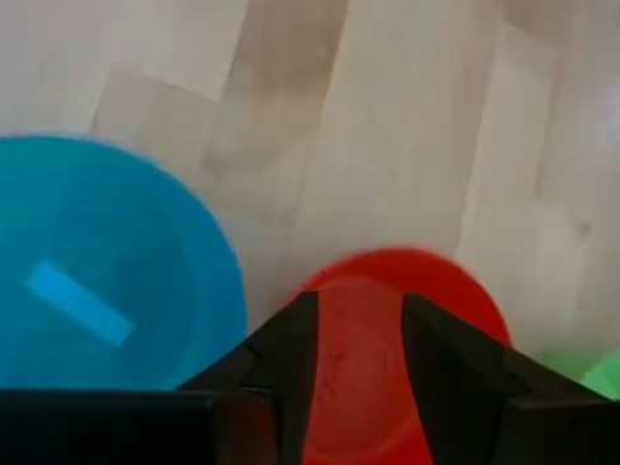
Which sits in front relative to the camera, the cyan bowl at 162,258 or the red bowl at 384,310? cyan bowl
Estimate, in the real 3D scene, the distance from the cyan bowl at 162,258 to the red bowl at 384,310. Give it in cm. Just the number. 11.0
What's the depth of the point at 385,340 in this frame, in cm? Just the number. 21.1
